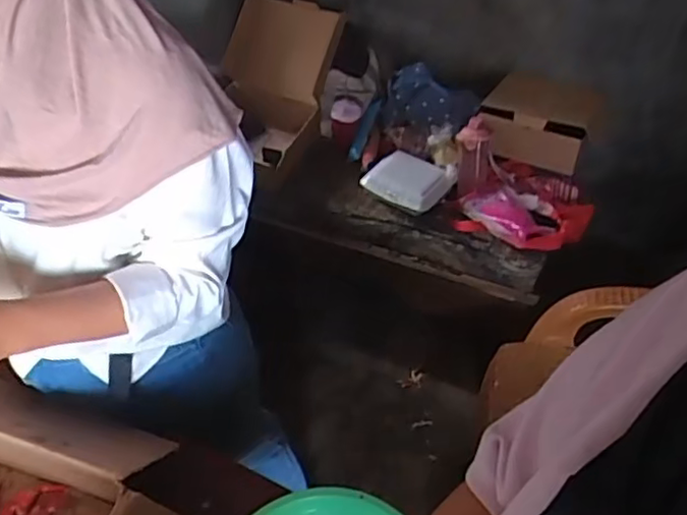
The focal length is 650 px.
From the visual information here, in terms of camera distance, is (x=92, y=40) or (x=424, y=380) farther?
(x=424, y=380)

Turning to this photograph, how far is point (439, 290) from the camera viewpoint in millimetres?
1538

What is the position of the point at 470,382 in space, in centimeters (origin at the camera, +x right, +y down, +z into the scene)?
(33.2, 32.5, 167.5)

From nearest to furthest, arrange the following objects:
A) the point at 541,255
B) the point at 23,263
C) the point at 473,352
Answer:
the point at 23,263 → the point at 541,255 → the point at 473,352

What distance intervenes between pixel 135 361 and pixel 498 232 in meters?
0.99

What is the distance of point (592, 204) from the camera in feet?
5.38

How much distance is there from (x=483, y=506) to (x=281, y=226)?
114.1cm

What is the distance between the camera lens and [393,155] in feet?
5.39

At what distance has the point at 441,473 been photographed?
1541mm

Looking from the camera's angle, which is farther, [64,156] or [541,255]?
[541,255]

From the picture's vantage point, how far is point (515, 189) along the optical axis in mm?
1586

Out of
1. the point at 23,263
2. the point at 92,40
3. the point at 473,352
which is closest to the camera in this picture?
the point at 92,40

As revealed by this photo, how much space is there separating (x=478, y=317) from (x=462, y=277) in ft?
0.36

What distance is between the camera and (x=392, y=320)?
1585 millimetres

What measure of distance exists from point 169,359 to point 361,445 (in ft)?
3.04

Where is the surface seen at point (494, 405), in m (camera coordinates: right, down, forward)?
(0.300, 0.295, 1.277)

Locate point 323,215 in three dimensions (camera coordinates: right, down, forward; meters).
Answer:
(-0.049, -0.102, 1.572)

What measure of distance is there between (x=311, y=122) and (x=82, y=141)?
1175 mm

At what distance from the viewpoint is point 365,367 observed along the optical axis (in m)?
1.75

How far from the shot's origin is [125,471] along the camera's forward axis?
67.2cm

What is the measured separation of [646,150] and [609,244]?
0.26 m

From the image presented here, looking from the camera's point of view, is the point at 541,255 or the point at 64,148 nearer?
the point at 64,148

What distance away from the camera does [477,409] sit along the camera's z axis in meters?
1.59
